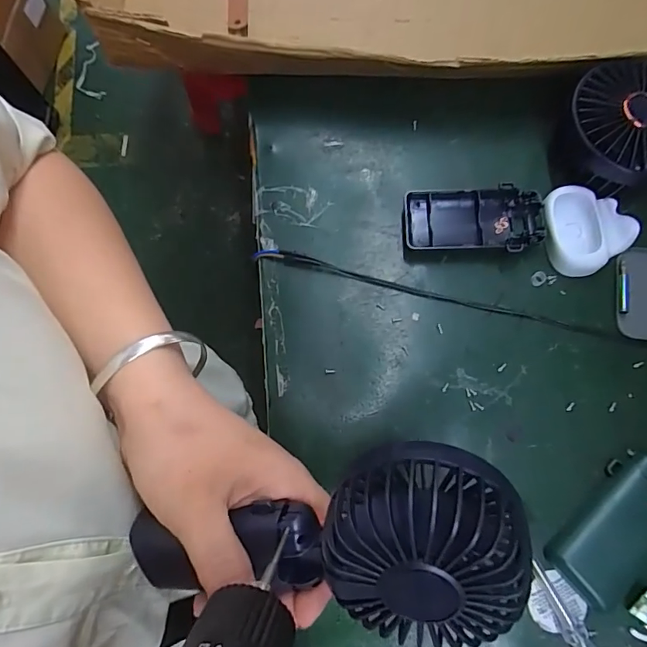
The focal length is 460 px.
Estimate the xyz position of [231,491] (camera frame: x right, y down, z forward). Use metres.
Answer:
(-0.042, 0.078, 0.212)

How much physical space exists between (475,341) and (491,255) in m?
0.067

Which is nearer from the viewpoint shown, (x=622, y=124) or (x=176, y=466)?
(x=176, y=466)

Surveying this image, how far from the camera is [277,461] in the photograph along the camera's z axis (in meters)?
0.225

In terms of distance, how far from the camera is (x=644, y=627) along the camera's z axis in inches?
9.86

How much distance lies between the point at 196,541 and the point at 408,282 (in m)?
0.207

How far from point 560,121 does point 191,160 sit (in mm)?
1045

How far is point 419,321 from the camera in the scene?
31.3 centimetres

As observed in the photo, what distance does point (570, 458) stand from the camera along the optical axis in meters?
0.282

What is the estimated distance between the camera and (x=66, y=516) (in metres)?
0.206

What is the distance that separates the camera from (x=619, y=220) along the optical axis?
1.023 ft

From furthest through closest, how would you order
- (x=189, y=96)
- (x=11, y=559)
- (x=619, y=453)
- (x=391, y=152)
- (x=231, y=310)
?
(x=189, y=96), (x=231, y=310), (x=391, y=152), (x=619, y=453), (x=11, y=559)

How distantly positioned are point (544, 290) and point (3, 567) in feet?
1.077

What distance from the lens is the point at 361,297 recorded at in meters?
0.318

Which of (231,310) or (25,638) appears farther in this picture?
(231,310)

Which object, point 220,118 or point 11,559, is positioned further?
point 220,118

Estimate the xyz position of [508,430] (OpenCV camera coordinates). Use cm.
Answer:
(12.0, 6.9, 29.0)

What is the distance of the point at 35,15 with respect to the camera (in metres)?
1.149

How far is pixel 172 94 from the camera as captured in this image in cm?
118.0

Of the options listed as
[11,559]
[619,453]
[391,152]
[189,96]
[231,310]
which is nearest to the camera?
[11,559]

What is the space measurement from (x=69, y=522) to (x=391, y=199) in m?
0.276

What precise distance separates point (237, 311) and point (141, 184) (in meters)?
0.421

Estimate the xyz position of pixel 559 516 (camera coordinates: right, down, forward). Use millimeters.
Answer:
(144, 118, 270)
